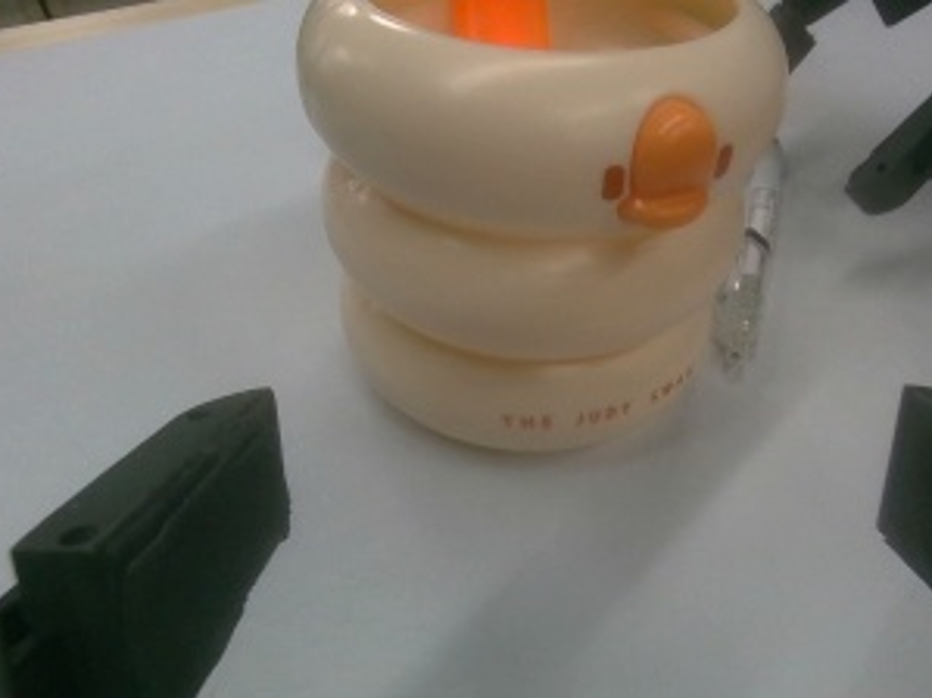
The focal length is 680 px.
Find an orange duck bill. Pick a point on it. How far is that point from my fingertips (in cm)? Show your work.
Where the fingertips would meet: pixel (575, 419), depth: about 11.4 cm
Orange duck bill: pixel (668, 154), depth: about 11.3 cm
Ahead = object depth - fingertip depth = 11.3 - 11.4 = -0.1 cm
Right of the fingertips: about 1.6 cm
Down from the fingertips: about -4.4 cm
Total distance = sqrt(ahead^2 + right^2 + down^2) = sqrt((-0.1)^2 + 1.6^2 + (-4.4)^2) = 4.7 cm
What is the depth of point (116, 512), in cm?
6.2
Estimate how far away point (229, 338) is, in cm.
20.5
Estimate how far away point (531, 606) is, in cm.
15.2
